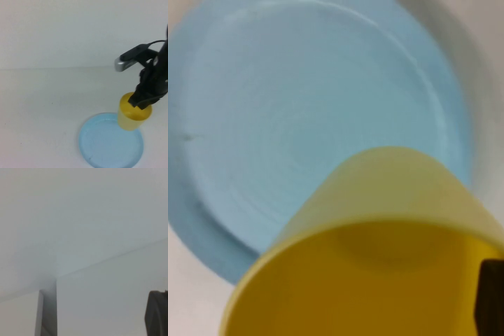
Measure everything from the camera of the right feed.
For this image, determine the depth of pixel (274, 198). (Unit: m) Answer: 0.283 meters
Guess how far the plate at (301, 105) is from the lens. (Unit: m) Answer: 0.271 meters
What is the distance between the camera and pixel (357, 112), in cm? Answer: 26.8 centimeters
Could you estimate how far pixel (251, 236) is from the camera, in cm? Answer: 29.0 centimeters
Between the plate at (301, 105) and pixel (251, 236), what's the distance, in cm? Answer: 9.7 centimeters
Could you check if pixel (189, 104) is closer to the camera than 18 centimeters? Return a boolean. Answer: False
